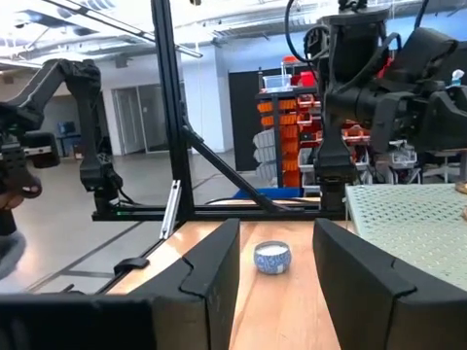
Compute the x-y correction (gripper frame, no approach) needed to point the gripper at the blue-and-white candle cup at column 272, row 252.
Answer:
right by 3.5 centimeters and down by 24.1 centimeters
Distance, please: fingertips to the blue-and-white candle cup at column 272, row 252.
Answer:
42.3 centimeters
